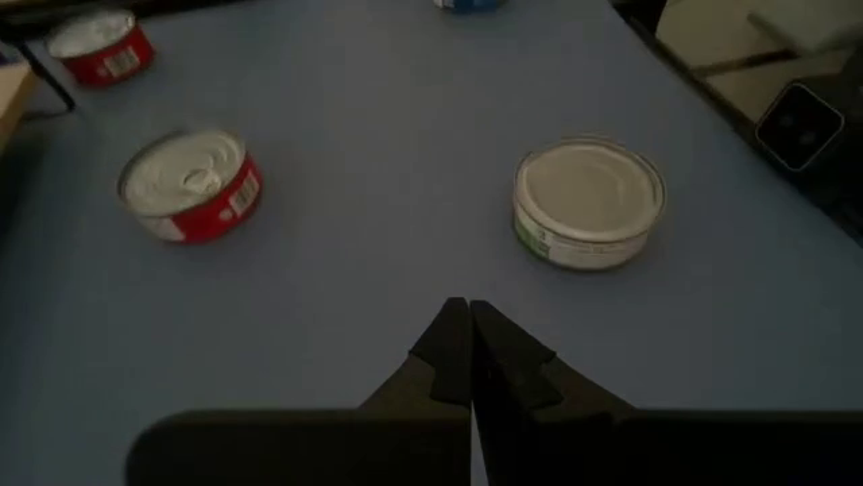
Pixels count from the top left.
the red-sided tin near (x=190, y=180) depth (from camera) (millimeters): 279
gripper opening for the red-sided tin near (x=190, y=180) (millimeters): 77
